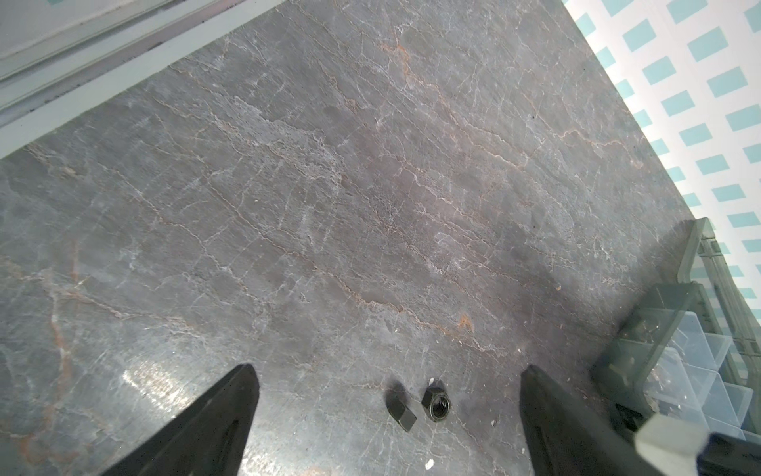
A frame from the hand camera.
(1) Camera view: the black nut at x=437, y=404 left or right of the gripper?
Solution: Right
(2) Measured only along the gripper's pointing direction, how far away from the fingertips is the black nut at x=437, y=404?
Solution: 0.078 m
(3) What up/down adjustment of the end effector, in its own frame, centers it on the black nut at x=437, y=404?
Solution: Down 0.137 m
